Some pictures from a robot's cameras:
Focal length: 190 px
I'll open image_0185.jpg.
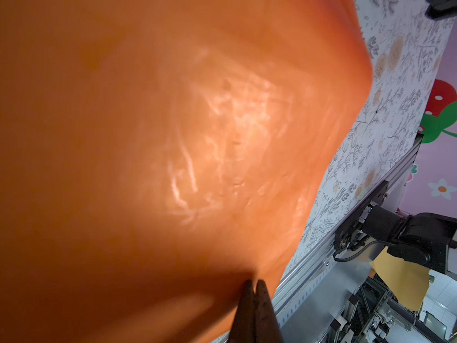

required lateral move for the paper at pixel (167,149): left
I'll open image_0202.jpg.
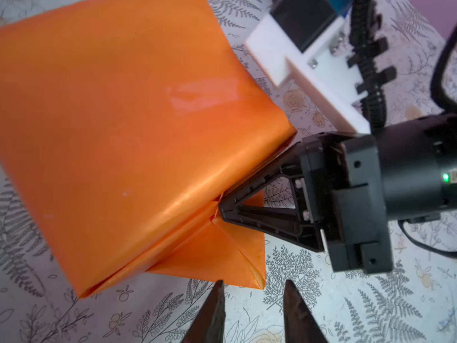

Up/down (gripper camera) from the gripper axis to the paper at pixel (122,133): up
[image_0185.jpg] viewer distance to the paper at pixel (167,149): 4.4 centimeters
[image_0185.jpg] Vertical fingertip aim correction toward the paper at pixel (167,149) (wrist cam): up
